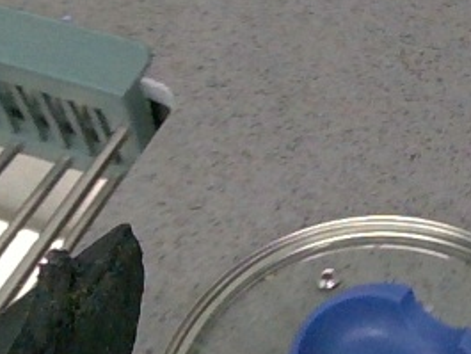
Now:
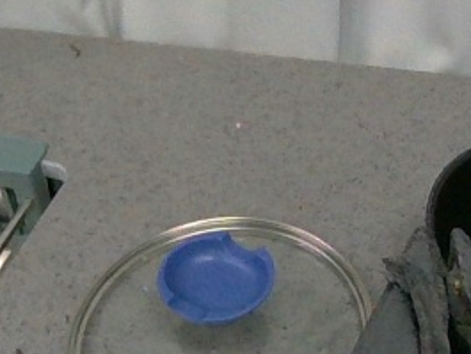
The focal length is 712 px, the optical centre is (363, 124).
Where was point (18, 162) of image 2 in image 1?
[111, 76]
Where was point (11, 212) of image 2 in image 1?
[104, 136]
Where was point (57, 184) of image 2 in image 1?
[163, 111]
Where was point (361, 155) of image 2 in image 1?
out of view
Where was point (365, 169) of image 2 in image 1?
out of view
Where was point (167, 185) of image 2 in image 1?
[313, 140]
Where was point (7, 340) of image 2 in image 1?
out of view
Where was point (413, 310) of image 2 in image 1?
on the gripper
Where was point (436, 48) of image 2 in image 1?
out of view
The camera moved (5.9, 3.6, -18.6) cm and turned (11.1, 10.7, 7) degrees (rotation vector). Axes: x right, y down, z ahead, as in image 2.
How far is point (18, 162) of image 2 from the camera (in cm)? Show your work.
Match in image 1: (111, 76)
Lens distortion: small
Corrected for the turn = (111, 76) rotated by (-11.1, -10.7, -7) degrees = (-51, 260)
Disparity in y = 260 - 162 = 98 px
Pixels from centre = 260 - 124 = 136 px
Depth = (focal length · move down - pixels from centre · move ahead) / disparity = (712 · 3.6 - 136 · (-18.6)) / 98 = (2563.2 - (-2529.6)) / 98 = 5092.8 / 98 = 52.0 cm
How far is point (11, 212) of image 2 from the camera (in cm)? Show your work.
Match in image 1: (104, 136)
Lens distortion: small
Corrected for the turn = (104, 136) rotated by (-11.1, -10.7, -7) degrees = (-57, 329)
Disparity in y = 329 - 212 = 117 px
Pixels from centre = 329 - 124 = 205 px
Depth = (focal length · move down - pixels from centre · move ahead) / disparity = (712 · 3.6 - 205 · (-18.6)) / 117 = (2563.2 - (-3813)) / 117 = 6376.2 / 117 = 54.5 cm
